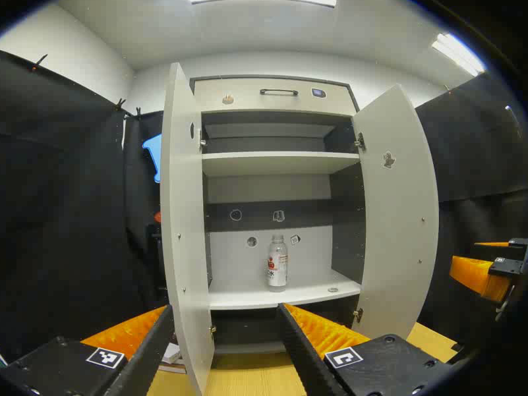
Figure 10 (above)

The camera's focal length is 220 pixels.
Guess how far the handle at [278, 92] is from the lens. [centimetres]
Roughly 55.3 cm

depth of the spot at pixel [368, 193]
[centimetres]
Roughly 55.0 cm

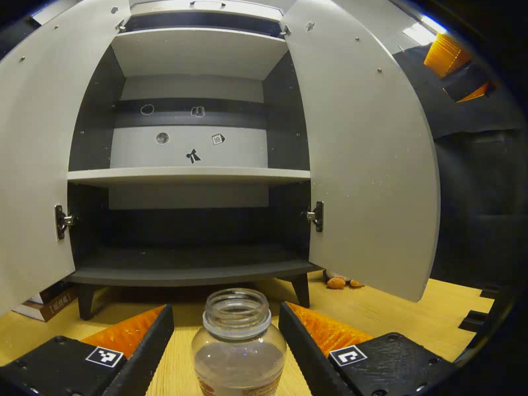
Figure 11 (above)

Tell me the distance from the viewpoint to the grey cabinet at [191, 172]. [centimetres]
Roughly 31.1 cm

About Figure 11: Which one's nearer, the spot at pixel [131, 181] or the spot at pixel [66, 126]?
The spot at pixel [66, 126]

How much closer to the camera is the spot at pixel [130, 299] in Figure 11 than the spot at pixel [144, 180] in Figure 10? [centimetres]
59.8 cm

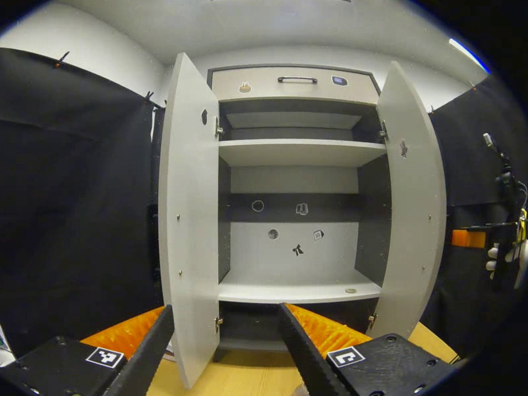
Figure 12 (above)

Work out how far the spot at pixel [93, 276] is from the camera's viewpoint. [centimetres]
Roughly 59.7 cm

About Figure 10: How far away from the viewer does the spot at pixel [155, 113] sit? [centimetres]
Roughly 101.4 cm

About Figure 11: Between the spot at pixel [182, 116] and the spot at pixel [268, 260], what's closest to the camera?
The spot at pixel [268, 260]

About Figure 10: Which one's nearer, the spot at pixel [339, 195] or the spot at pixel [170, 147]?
The spot at pixel [170, 147]

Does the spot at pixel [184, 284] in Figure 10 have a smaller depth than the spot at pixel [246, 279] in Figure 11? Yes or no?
Yes

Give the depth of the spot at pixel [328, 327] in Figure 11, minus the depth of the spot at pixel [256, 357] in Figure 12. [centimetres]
-42.8 cm

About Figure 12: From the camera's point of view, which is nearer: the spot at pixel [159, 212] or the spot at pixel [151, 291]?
The spot at pixel [159, 212]

